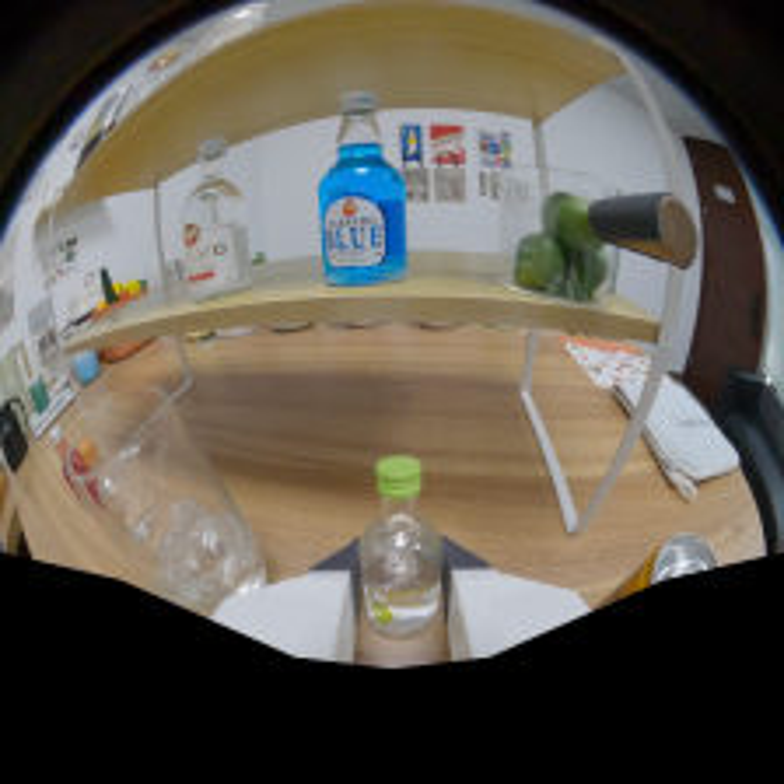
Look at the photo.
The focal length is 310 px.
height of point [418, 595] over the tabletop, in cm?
6.5 centimetres
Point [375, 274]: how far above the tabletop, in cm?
16.5 centimetres
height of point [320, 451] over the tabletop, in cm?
0.0 centimetres
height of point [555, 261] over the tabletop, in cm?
17.5 centimetres
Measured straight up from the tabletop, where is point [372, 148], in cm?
22.4 centimetres
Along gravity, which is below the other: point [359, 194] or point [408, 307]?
Point [408, 307]
